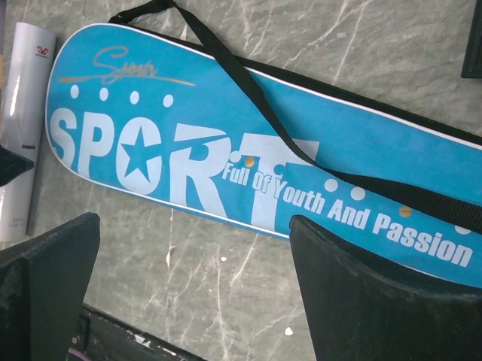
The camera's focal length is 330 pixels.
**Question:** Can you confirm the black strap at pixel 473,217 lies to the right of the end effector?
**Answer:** Yes.

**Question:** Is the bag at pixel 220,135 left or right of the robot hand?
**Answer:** Right.

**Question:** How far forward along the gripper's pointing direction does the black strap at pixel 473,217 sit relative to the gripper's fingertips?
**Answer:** 5.1 cm.

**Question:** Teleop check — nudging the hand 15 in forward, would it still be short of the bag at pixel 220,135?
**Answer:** No.

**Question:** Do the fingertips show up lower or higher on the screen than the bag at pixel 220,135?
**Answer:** Lower.

